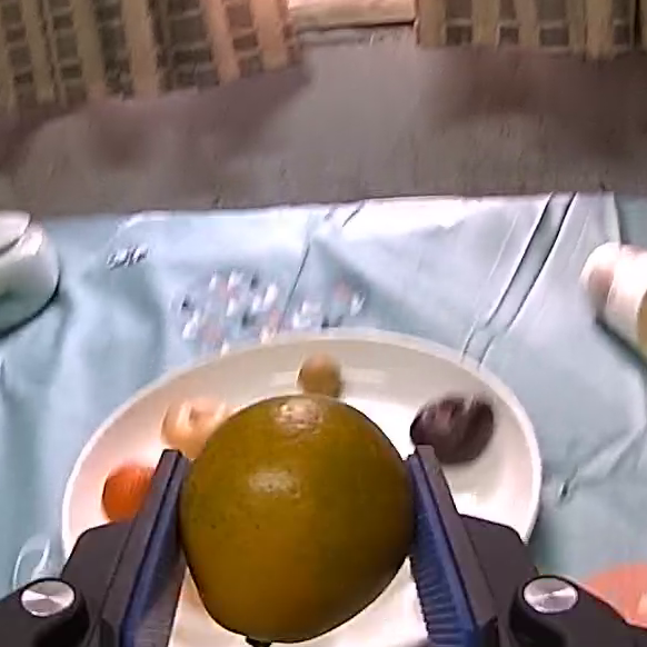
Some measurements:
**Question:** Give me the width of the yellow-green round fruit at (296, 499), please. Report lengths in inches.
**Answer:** 1.5

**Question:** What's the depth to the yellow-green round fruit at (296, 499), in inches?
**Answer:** 3.8

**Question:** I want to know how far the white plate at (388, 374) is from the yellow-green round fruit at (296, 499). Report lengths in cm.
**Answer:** 34.3

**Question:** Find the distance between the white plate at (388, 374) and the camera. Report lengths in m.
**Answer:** 0.433

